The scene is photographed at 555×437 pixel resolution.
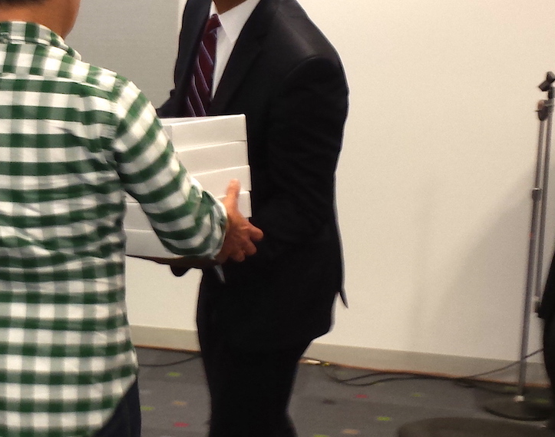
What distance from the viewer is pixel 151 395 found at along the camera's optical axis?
13.0ft

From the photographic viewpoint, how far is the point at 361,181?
170 inches

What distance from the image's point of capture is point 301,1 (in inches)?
167

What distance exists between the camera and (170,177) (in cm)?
149

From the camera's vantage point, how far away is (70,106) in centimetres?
143

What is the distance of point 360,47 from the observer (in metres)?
4.22

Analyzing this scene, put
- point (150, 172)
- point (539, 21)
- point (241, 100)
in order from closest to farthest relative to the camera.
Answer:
point (150, 172), point (241, 100), point (539, 21)

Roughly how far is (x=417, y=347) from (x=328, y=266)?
2.36 m

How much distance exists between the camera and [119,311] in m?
1.58

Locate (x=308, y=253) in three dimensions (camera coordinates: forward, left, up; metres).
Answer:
(2.02, -0.06, -0.07)

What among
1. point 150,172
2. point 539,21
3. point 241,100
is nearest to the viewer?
point 150,172

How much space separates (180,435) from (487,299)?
1.43m

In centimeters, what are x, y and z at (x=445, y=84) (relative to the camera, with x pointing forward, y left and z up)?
(416, -68, 54)

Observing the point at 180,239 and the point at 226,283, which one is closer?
the point at 180,239

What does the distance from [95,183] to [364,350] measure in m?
3.04

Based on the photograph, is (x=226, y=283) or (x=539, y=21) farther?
(x=539, y=21)

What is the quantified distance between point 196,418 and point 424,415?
0.85 m

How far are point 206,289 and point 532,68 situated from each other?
2.40 metres

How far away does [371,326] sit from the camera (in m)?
4.37

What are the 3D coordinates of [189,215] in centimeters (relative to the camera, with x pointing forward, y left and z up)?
(153, 13, 0)

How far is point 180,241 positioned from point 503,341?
2.94 metres

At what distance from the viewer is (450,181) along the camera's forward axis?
13.8ft

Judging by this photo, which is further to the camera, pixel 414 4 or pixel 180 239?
pixel 414 4
